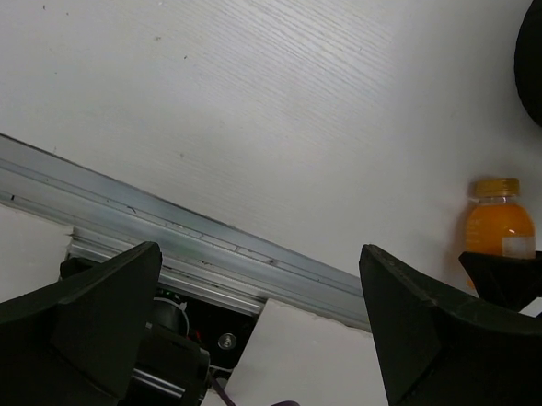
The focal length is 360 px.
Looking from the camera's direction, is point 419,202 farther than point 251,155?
Yes

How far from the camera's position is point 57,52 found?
31.1 cm

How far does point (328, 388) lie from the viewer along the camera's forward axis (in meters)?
0.43

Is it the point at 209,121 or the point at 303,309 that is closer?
the point at 209,121

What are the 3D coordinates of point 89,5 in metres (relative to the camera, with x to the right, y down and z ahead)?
(-0.154, -0.167, 0.307)

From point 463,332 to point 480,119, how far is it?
1.258ft

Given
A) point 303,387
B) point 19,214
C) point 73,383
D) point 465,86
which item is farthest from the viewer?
point 303,387

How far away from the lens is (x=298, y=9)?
0.33 metres

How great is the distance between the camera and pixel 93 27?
311mm

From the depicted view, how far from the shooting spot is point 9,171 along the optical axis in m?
0.33

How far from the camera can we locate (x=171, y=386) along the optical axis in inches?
9.68

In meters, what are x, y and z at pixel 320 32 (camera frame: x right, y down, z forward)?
(0.047, -0.160, 0.341)

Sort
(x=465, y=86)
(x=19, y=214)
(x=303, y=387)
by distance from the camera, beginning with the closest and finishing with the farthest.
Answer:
(x=19, y=214) < (x=465, y=86) < (x=303, y=387)

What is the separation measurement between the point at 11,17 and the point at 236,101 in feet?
0.65

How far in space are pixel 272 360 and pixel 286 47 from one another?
331mm

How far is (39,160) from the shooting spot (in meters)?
0.33

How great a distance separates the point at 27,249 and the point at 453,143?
17.37 inches

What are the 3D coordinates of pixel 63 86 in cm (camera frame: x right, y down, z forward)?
(-18.3, -10.3, 31.7)

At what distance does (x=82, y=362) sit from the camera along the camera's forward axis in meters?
0.09

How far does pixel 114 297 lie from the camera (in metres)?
0.11

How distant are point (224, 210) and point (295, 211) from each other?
0.07 m

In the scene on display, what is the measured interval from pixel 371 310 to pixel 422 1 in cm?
33.6
